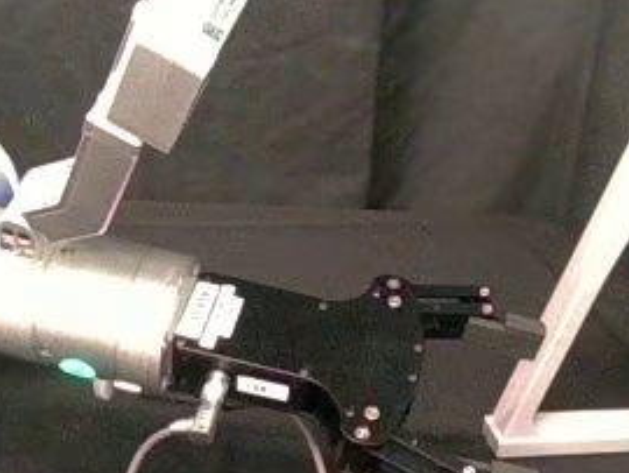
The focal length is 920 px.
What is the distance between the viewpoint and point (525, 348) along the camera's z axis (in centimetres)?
40.0

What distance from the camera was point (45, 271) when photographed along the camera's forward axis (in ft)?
1.164

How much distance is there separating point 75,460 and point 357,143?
1.405ft

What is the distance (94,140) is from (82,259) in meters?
0.076

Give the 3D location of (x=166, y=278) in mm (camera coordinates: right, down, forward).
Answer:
(-58, 17, 364)

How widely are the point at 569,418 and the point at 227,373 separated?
25.9 centimetres

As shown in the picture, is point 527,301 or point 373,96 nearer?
point 527,301

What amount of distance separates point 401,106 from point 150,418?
0.407m

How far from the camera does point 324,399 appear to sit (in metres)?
0.355

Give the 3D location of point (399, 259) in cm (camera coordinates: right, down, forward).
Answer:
(7.0, 2.0, 75.0)

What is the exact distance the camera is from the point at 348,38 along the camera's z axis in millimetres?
771

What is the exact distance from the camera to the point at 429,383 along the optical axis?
0.576 m

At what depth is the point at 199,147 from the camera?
0.808 meters

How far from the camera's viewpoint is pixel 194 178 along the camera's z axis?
0.821m

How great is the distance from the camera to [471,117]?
821 millimetres

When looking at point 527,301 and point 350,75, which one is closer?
point 527,301

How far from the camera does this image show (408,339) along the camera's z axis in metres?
0.374

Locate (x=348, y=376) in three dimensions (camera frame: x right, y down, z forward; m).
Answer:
(0.013, 0.055, 0.357)

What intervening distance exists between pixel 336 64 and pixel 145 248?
0.441m

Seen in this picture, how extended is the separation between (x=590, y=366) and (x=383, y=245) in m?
0.219
